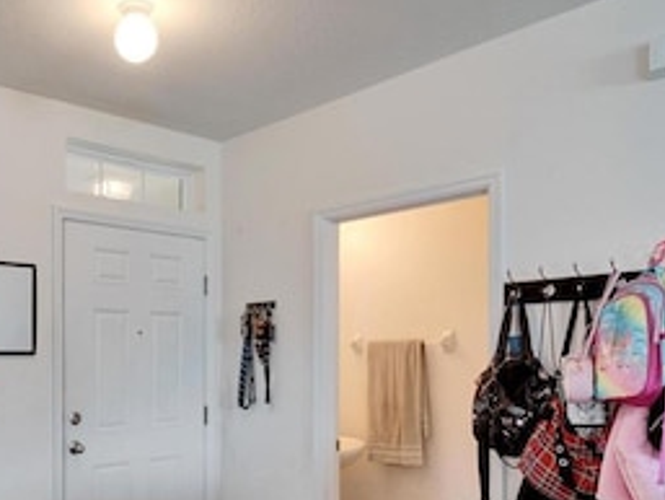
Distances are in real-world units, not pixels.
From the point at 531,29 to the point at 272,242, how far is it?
1.39m

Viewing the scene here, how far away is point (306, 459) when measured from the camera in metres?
3.19

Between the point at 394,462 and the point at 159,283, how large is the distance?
1665 mm

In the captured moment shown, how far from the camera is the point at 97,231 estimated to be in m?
3.13

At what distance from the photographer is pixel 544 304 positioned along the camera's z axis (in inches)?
103

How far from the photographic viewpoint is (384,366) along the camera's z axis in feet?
13.1

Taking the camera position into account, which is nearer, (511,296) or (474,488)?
(511,296)

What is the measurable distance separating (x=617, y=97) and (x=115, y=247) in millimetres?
2069

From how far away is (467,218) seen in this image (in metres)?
3.90

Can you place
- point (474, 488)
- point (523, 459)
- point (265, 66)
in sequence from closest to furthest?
1. point (523, 459)
2. point (265, 66)
3. point (474, 488)

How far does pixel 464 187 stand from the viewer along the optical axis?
2877 millimetres

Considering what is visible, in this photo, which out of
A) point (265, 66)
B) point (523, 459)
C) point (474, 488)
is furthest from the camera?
point (474, 488)

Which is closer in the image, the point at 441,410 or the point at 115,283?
the point at 115,283

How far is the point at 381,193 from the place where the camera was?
3113mm

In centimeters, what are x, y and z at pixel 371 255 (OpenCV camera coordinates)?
(18, 6, 425)

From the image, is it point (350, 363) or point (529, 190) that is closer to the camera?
point (529, 190)

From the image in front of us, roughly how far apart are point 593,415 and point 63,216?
2.24 m

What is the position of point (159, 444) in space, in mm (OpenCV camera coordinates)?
(-878, 981, 3257)

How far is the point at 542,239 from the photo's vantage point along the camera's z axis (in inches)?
105

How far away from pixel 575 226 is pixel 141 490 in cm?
218

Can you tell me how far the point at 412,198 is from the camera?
9.91 feet

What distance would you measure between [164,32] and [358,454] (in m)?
2.41

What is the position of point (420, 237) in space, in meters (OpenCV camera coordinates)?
(0.43, -0.04, 4.06)
